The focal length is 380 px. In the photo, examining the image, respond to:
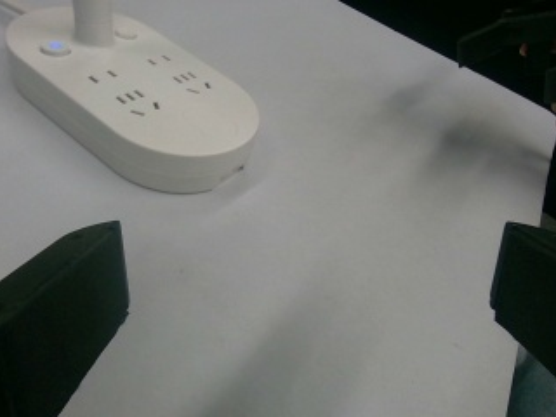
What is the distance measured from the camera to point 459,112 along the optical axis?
411mm

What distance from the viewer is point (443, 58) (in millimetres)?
512

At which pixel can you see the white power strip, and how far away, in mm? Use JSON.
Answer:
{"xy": [134, 99], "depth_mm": 216}

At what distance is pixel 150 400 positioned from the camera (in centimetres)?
14.5

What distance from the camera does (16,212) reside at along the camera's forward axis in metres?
0.181

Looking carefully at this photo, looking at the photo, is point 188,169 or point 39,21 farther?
point 39,21

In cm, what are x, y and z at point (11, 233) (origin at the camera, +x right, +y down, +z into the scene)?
(-12.4, 1.2, 17.3)

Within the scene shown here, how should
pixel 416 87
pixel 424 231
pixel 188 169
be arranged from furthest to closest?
pixel 416 87 → pixel 424 231 → pixel 188 169

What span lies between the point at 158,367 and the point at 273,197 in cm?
12.2

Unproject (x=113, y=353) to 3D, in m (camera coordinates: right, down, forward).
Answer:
(-0.067, 0.059, 0.152)

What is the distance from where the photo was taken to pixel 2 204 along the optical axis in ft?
0.596

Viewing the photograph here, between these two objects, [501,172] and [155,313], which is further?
[501,172]

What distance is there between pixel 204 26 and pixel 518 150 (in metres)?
0.344

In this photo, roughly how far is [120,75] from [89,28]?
37 mm

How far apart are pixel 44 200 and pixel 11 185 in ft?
0.063

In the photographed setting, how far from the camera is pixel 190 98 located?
0.232 meters

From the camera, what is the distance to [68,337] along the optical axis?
6.9 cm

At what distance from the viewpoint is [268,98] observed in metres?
0.318
